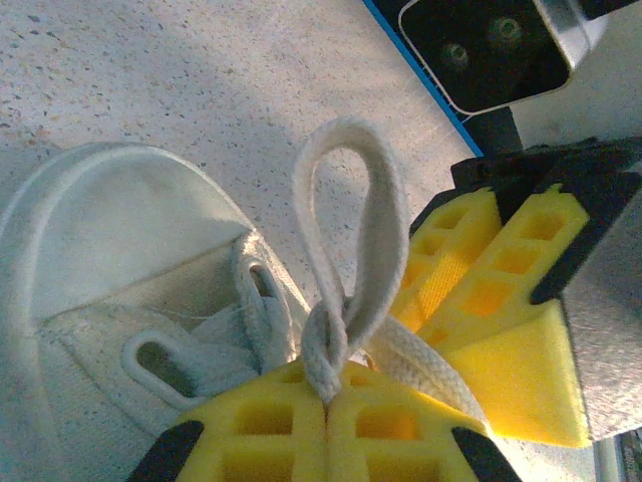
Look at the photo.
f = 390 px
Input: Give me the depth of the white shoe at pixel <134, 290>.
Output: ~9.4 cm
